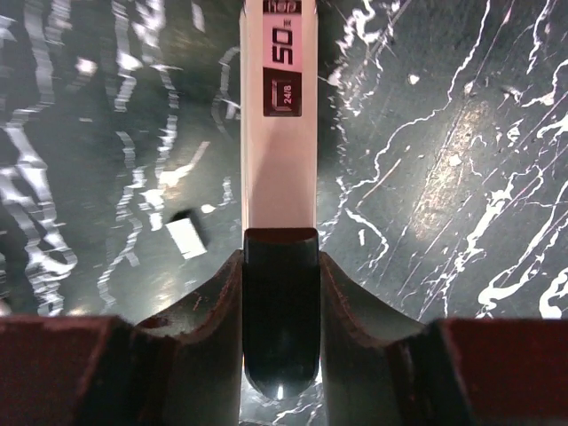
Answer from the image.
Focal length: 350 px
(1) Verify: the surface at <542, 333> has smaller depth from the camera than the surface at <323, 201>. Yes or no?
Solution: yes
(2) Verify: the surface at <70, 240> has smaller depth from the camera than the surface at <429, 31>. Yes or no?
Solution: no
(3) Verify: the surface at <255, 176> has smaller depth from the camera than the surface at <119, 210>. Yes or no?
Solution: yes
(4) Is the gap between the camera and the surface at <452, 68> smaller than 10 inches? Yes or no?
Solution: yes
